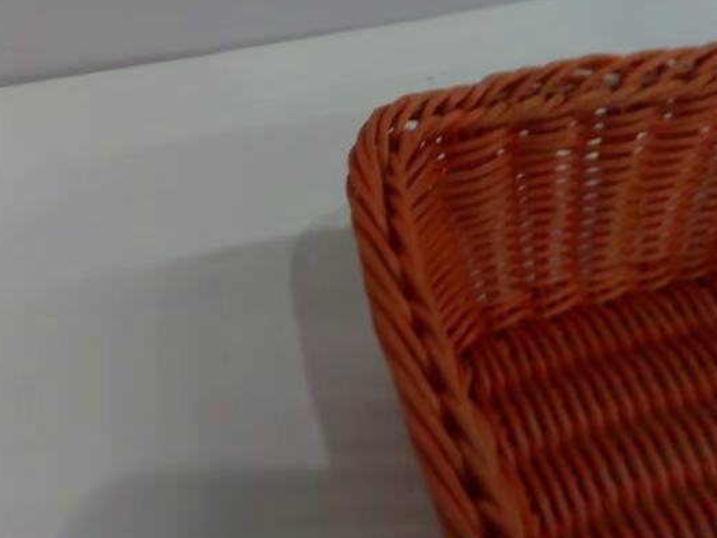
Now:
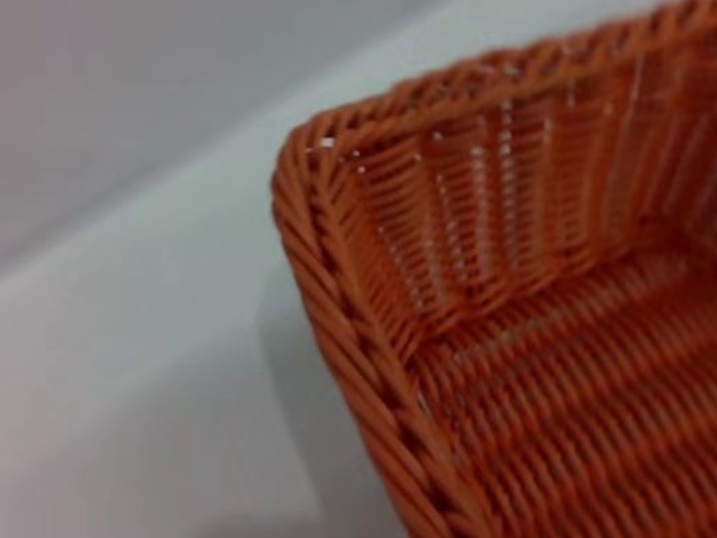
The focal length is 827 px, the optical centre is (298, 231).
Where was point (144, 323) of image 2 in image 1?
[219, 195]
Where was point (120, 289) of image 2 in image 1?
[205, 157]
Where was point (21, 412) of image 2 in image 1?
[77, 234]
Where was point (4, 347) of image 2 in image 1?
[79, 173]
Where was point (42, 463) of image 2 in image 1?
[83, 287]
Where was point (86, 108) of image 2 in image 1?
out of view
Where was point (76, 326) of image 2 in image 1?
[153, 176]
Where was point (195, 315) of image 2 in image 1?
[269, 204]
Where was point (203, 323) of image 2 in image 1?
[275, 213]
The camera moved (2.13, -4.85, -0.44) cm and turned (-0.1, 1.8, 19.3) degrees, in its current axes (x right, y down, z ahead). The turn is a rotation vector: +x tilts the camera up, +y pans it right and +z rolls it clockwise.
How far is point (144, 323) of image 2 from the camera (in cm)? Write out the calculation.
In image 1: (219, 195)
Lens distortion: small
Corrected for the turn = (219, 195) rotated by (0.1, -1.8, -19.3) degrees = (185, 226)
Parallax in y = 226 − 323 = -97 px
Pixels from centre = 226 − 231 = -5 px
Depth = (focal length × move down − pixels from centre × move ahead) ÷ parallax = (827 × (-4.85) − (-5) × (-0.44)) ÷ (-97) = (-4010.95 − 2.2) ÷ (-97) = -4013.15 ÷ (-97) = 41.4 cm
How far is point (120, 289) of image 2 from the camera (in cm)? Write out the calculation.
In image 1: (205, 157)
Lens distortion: small
Corrected for the turn = (205, 157) rotated by (0.1, -1.8, -19.3) degrees = (159, 195)
Parallax in y = 195 − 289 = -94 px
Pixels from centre = 195 − 231 = -36 px
Depth = (focal length × move down − pixels from centre × move ahead) ÷ parallax = (827 × (-4.85) − (-36) × (-0.44)) ÷ (-94) = (-4010.95 − 15.84) ÷ (-94) = -4026.79 ÷ (-94) = 42.8 cm
